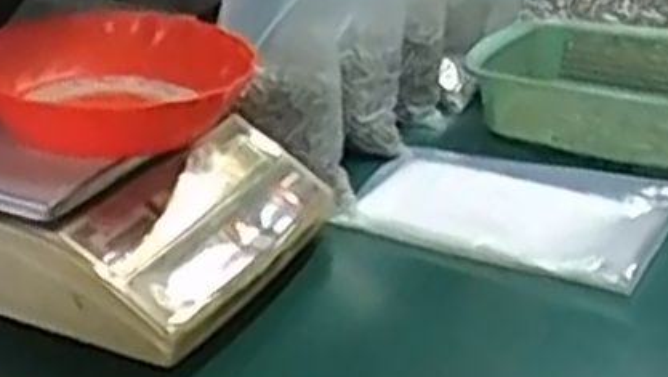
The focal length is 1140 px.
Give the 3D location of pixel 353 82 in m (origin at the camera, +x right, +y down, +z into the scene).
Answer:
(0.018, -0.100, 1.071)

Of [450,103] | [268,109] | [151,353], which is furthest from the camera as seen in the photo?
[450,103]

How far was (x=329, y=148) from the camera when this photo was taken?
101.2 cm

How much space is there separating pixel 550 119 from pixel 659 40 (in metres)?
0.20

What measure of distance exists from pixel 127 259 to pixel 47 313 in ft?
0.20

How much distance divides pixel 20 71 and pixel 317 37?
0.28 meters

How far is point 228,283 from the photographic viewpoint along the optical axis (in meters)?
0.77

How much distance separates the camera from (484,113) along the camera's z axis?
3.785 ft

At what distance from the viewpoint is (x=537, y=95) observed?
3.594ft

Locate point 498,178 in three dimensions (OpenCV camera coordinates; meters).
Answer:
(0.145, -0.009, 1.009)

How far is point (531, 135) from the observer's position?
1.14m

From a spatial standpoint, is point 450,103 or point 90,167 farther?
point 450,103

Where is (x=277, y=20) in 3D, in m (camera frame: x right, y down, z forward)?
(-0.049, -0.147, 0.989)

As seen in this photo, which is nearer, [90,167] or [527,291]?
[90,167]

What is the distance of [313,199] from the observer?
94.0cm

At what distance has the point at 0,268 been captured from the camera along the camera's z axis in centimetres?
74.7

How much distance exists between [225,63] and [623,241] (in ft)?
1.23

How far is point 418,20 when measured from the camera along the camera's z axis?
1152 mm

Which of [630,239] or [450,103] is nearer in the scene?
[630,239]

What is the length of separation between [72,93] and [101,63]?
42 millimetres

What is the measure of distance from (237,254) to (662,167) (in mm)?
474

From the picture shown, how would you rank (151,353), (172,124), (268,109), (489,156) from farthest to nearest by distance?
(489,156) > (268,109) > (172,124) > (151,353)

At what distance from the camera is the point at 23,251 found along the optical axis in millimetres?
736
